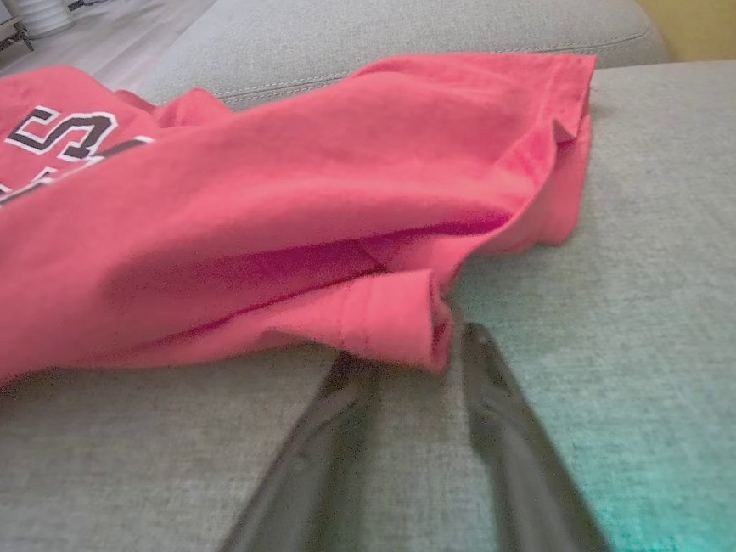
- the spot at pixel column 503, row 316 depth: 0.104 m.
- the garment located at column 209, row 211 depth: 0.084 m.
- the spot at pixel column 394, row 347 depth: 0.081 m.
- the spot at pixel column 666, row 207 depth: 0.123 m.
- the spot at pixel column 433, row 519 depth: 0.075 m.
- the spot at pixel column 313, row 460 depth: 0.069 m.
